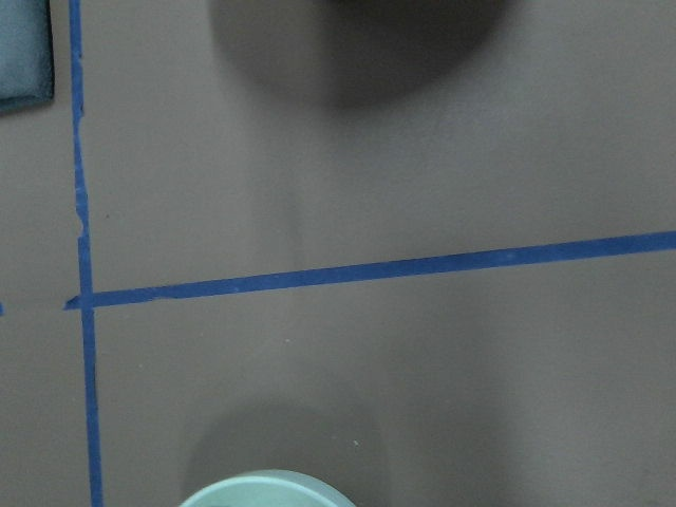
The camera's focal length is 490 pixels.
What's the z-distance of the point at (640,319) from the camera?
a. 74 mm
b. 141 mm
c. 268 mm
c. 268 mm
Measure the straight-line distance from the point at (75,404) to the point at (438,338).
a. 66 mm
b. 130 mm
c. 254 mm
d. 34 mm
c. 254 mm
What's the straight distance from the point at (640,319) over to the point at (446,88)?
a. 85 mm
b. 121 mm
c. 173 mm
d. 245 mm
c. 173 mm
